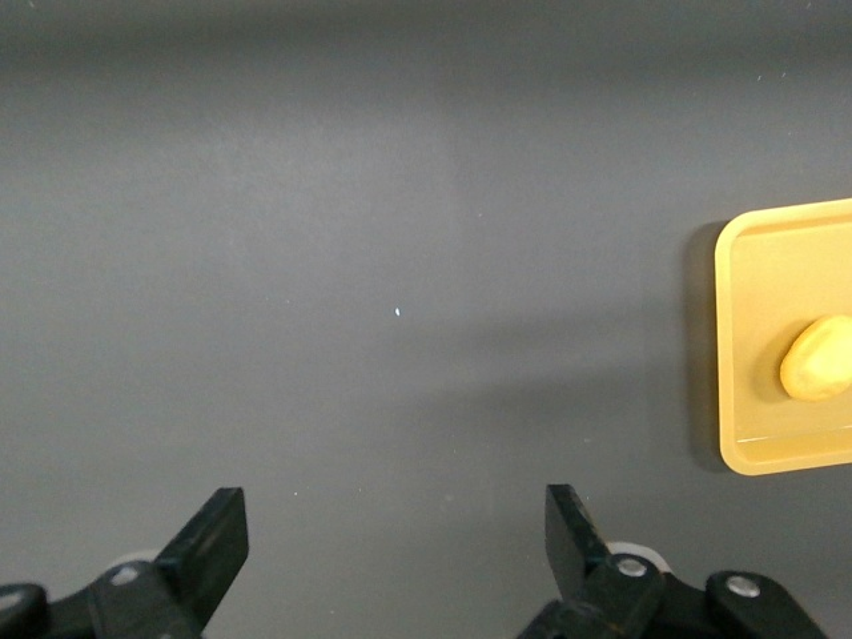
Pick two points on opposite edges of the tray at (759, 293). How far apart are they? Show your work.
Physical size: about 26.4 cm
Edges: (783, 208), (783, 470)
Apparent size = 470 - 208 = 262 px
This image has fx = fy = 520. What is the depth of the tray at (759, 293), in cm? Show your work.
Distance = focal length * physical size / apparent size = 520 * 26.4 / 262 = 52.4 cm
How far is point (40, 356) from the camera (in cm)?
50.2
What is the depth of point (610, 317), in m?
0.513
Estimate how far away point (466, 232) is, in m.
0.494
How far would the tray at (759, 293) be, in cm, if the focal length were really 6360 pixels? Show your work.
Distance = focal length * physical size / apparent size = 6360 * 26.4 / 262 = 640.9 cm
